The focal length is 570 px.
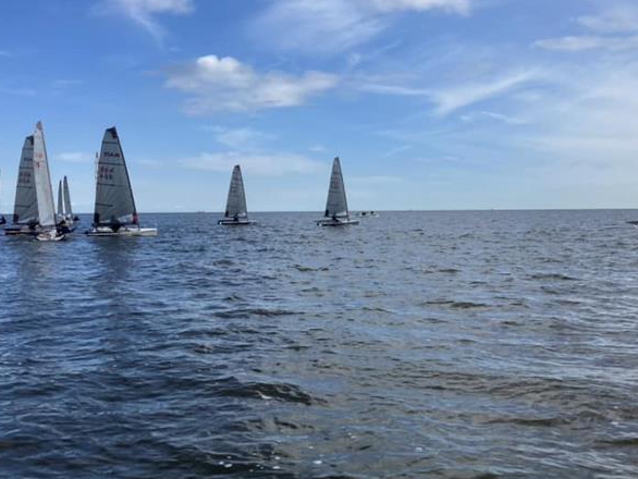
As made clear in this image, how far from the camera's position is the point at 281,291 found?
91.2 ft

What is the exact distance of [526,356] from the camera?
15004 mm

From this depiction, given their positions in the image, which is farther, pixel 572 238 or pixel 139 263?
pixel 572 238

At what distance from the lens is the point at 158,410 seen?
10.7 meters

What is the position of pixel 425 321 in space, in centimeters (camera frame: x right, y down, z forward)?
(361, 280, 1976)

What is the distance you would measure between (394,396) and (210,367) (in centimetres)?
467

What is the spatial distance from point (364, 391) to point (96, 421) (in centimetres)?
526

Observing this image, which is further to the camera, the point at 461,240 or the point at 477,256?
the point at 461,240

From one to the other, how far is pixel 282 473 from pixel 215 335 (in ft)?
31.8

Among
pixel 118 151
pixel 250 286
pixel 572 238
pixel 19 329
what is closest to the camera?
pixel 19 329

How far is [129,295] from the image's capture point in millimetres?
25984

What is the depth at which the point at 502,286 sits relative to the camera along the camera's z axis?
29277mm

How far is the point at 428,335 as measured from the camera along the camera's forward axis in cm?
1754

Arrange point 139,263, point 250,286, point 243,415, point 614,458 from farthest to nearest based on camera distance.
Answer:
point 139,263 > point 250,286 > point 243,415 > point 614,458

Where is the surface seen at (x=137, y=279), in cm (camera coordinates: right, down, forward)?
(-1024, 225, 3205)

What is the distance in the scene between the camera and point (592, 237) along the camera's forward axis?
7689 centimetres

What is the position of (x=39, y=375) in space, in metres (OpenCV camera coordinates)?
(-6.42, 3.12, 13.03)

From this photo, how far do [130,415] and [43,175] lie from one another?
5549 centimetres

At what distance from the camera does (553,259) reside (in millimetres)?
46080

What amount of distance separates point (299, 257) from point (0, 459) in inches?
1547

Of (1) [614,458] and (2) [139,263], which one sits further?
(2) [139,263]

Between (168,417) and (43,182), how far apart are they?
184 feet

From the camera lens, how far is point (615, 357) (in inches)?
590
